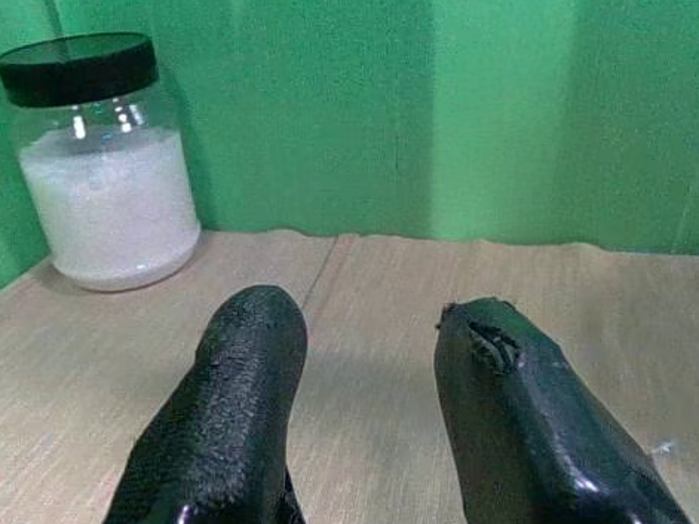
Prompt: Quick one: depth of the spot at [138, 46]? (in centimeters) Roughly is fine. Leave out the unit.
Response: 35

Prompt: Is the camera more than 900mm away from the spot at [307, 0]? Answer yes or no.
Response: no

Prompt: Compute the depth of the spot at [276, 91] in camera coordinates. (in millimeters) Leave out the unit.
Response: 402

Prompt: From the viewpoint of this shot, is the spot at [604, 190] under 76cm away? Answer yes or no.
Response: yes

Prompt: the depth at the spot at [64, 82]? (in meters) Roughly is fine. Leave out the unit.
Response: 0.33

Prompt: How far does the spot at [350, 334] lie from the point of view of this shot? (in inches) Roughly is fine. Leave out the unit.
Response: 14

